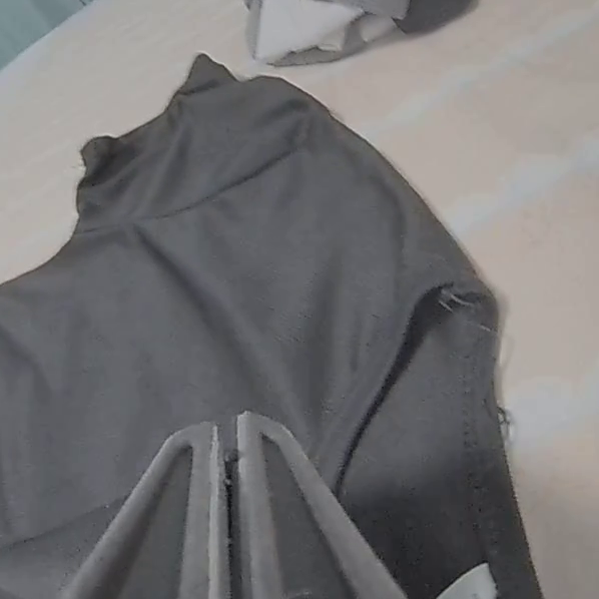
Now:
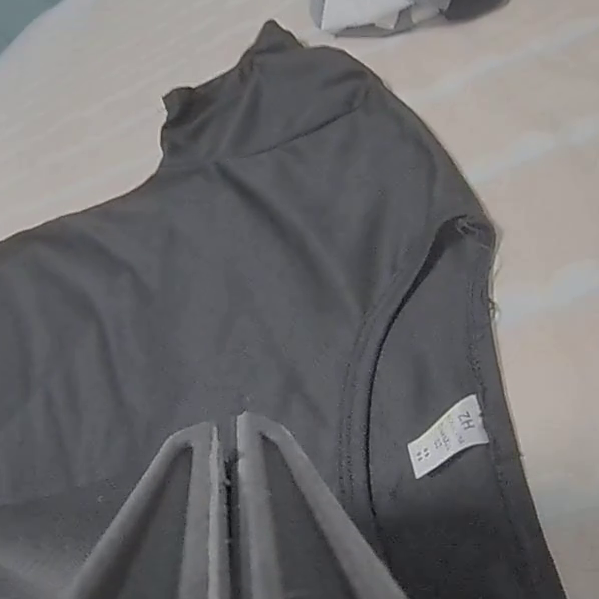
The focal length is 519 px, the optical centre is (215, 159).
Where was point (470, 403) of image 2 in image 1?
[479, 580]
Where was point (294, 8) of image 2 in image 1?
[231, 42]
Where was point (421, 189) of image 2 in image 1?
[387, 248]
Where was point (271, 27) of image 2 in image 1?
[202, 62]
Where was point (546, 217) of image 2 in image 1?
[567, 273]
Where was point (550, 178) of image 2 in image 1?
[565, 216]
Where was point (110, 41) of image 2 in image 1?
[48, 97]
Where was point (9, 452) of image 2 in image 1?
out of view
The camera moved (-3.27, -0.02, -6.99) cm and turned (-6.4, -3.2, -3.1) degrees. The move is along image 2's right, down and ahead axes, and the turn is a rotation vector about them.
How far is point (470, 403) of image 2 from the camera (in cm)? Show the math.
Match in image 1: (479, 580)
Lens distortion: too large to triangulate
Depth by eye ≈ 16.9 cm
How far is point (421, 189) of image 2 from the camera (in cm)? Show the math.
Match in image 1: (387, 248)
Lens distortion: too large to triangulate
Depth by eye ≈ 25.3 cm
